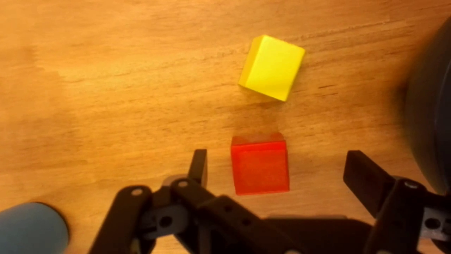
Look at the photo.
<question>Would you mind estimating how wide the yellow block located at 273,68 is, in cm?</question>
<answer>3.5 cm</answer>
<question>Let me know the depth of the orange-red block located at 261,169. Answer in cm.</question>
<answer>17.2 cm</answer>
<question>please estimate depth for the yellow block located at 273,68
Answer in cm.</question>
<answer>16.1 cm</answer>
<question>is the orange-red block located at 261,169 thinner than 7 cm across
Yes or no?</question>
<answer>Yes</answer>
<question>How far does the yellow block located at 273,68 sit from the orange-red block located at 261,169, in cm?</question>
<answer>6.5 cm</answer>
